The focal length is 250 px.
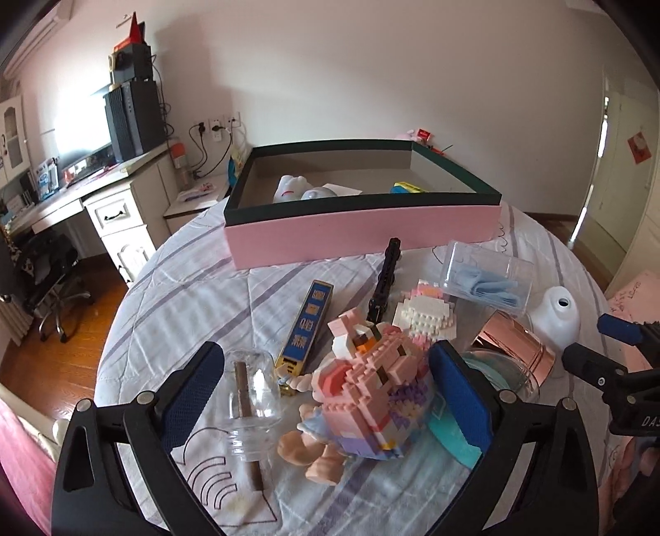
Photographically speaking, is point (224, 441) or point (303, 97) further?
point (303, 97)

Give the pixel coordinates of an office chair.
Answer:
[50,268]

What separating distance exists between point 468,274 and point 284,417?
0.432ft

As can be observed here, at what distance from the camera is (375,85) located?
1084 millimetres

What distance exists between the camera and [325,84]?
1.060 metres

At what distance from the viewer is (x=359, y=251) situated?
233mm

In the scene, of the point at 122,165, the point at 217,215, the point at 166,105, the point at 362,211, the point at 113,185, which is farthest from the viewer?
the point at 166,105

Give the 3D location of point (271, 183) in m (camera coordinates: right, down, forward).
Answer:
(-0.081, -0.135, 0.369)

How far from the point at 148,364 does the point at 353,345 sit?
153 mm

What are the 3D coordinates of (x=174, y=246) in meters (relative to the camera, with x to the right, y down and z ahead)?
(-0.171, -0.028, 0.256)

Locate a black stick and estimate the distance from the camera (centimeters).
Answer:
(384,285), 18.3 centimeters

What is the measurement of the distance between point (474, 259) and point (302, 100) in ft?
4.352

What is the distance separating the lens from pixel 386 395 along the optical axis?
82 millimetres

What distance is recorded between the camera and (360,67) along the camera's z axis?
1.009m

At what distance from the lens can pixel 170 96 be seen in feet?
3.046

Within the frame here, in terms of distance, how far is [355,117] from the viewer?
1195 mm

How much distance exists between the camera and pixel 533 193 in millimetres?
1626

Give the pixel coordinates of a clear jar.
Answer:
(252, 396)

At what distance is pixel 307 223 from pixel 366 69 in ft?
4.382

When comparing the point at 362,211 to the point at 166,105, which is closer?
the point at 362,211
